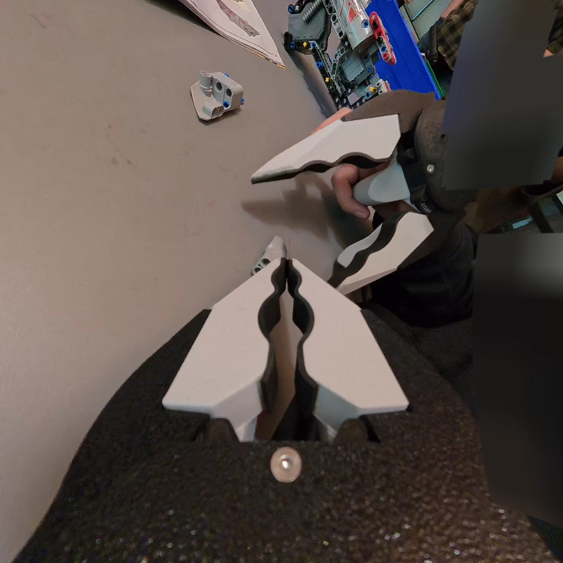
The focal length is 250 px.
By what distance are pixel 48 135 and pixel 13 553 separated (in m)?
0.14

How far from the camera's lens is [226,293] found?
0.14 m

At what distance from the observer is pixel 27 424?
3.09 inches

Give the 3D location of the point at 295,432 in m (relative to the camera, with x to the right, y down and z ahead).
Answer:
(0.008, 0.086, 0.143)

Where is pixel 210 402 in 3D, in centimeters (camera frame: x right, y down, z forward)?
(-1.8, 3.1, 6.5)

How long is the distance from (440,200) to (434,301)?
0.16 m

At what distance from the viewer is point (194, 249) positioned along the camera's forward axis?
0.456ft

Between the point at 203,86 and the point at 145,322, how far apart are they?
0.557 ft

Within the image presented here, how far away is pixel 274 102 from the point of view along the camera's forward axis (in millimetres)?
257

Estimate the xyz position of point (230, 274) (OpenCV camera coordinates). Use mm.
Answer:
(-29, -4, 150)

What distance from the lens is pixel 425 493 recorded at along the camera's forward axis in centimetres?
4.4

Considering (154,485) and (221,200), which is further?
(221,200)

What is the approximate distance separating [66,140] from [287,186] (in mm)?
148

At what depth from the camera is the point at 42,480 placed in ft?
0.25

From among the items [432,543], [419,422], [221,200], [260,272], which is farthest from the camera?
[221,200]

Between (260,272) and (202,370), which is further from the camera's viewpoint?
(260,272)

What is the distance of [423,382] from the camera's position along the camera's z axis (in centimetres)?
6.9

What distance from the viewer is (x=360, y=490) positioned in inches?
1.76

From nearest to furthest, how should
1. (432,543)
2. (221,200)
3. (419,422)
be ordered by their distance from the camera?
(432,543) < (419,422) < (221,200)

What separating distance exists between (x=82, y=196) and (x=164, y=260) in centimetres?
4.0

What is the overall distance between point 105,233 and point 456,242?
1.006 feet

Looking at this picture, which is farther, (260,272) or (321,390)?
(260,272)

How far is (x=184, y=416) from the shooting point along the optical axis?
0.203 feet
